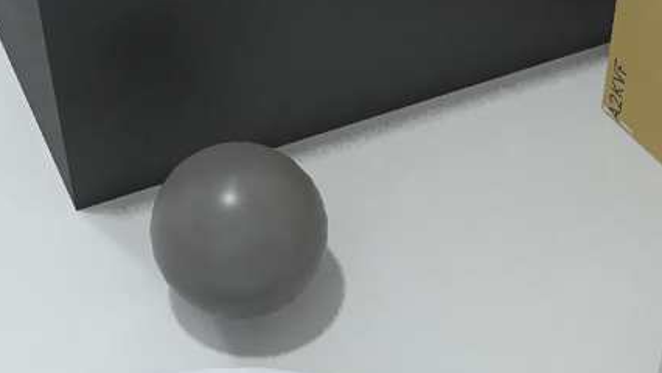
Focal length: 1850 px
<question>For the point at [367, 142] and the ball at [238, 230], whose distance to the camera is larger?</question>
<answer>The point at [367, 142].</answer>
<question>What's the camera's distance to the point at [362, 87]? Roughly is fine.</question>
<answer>About 65 centimetres.</answer>
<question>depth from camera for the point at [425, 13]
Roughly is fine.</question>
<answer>About 63 centimetres.</answer>
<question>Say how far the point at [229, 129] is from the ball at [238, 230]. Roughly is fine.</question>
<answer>About 8 centimetres.</answer>
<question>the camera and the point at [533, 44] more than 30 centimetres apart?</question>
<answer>Yes.</answer>
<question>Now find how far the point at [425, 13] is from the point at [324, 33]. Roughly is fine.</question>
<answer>About 4 centimetres.</answer>
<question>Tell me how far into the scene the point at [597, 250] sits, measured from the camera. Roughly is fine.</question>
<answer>About 62 centimetres.</answer>
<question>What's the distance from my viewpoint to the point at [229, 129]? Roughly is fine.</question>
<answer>About 64 centimetres.</answer>
